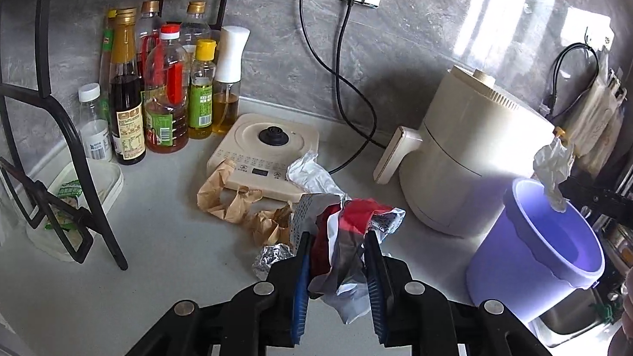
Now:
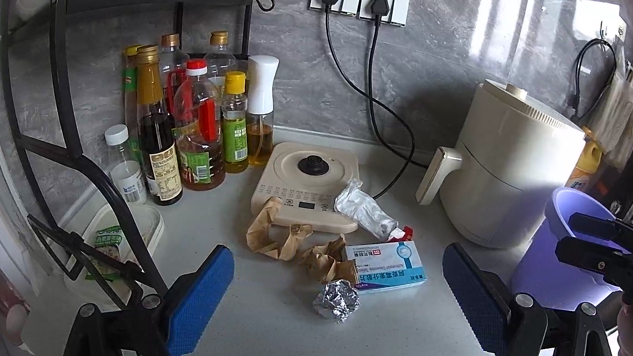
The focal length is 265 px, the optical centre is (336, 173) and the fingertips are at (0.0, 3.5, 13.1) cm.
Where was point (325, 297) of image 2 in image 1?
[263, 259]
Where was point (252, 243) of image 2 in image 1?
[202, 203]
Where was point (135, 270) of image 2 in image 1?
[86, 215]
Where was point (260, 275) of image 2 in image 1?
[206, 236]
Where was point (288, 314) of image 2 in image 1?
[226, 274]
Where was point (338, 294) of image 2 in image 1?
[275, 257]
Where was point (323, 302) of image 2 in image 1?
[260, 265]
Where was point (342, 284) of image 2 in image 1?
[281, 249]
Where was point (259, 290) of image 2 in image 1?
[203, 249]
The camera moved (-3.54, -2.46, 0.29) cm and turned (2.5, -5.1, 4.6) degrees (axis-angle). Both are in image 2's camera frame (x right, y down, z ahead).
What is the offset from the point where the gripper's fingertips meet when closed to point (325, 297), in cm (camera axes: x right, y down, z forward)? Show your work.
In image 1: (263, 259)
Lens distortion: too large to triangulate
Estimated depth: about 26.4 cm
Right of the camera: about -1.2 cm
Down from the camera: about 13.4 cm
From the fingertips = (right, down, depth) - fingertips = (-1.2, 13.4, 26.4) - (0.0, 3.5, 13.1) = (-1.2, 9.9, 13.3) cm
Between the fingers? no
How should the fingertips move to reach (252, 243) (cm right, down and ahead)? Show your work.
In image 1: (202, 203)
Lens distortion: large, but it mostly cancels out here
With the camera's turn undone = (202, 203) rotated by (-2.5, 5.1, -4.6) degrees = (233, 223)
Shift in y = 223 - 243 = -20 px
Pixels from centre = 223 - 173 = 50 px
Depth = (focal length * move down - pixels from centre * move ahead) / shift = (265 * (-2.46) - 50 * 0.29) / (-20) = (-651.9 - 14.5) / (-20) = -666.4 / (-20) = 33.3 cm
Right of the camera: about -11.2 cm
Down from the camera: about 9.3 cm
From the fingertips = (right, down, depth) - fingertips = (-11.2, 9.3, 33.3) - (0.0, 3.5, 13.1) = (-11.2, 5.8, 20.2) cm
Between the fingers? no
